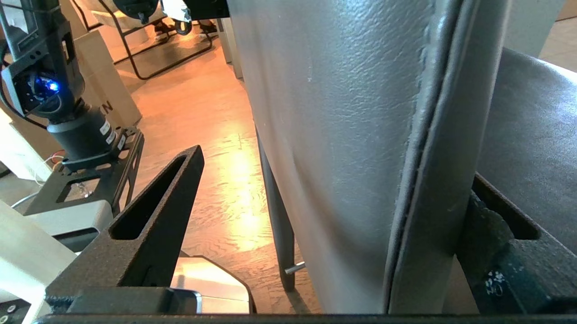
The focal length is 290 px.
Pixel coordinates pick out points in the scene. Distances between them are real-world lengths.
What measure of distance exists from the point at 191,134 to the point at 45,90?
3.220 feet

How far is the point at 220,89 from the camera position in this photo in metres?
1.746

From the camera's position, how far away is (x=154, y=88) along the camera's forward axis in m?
1.960

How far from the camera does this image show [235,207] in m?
1.003

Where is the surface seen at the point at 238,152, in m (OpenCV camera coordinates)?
(-0.221, -0.043, 1.233)

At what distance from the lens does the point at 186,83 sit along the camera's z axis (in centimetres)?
191.0

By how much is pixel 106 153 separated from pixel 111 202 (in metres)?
0.129

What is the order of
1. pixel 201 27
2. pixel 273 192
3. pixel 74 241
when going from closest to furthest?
pixel 74 241
pixel 273 192
pixel 201 27

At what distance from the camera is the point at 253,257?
85.2 cm

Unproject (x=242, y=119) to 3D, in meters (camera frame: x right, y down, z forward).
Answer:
(-0.233, -0.208, 1.422)

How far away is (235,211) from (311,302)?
0.402m

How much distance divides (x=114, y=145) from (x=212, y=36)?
2.249 meters

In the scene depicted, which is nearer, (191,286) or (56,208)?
(56,208)

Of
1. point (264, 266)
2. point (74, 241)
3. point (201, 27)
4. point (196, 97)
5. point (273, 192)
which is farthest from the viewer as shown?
point (201, 27)

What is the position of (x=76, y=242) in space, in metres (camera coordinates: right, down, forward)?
(-0.298, 0.113, 0.400)

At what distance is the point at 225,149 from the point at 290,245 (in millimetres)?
709

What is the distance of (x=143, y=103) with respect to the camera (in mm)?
1828

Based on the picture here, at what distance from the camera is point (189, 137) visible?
1.409 metres

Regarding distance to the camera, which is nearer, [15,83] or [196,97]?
[15,83]

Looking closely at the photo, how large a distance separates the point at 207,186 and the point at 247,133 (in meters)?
0.341

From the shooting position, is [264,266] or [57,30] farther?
[264,266]

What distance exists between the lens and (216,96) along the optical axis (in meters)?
1.684

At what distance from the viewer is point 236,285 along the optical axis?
0.577 meters
